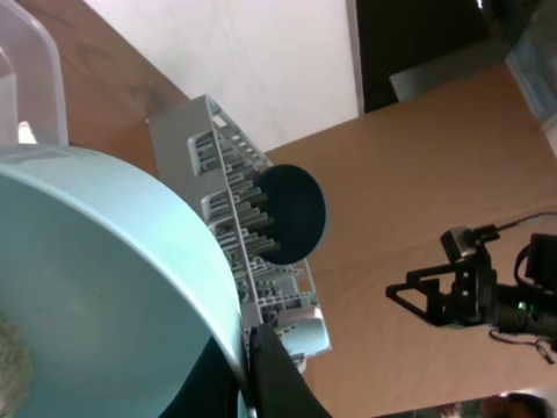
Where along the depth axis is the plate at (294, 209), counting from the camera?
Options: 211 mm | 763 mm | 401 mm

763 mm

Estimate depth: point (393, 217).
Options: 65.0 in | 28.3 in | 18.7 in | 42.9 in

42.9 in

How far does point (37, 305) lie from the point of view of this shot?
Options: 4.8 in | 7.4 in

4.8 in

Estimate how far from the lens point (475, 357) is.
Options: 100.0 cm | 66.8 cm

100.0 cm

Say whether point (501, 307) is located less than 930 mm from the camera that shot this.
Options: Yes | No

Yes

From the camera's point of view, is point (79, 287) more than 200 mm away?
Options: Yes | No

No

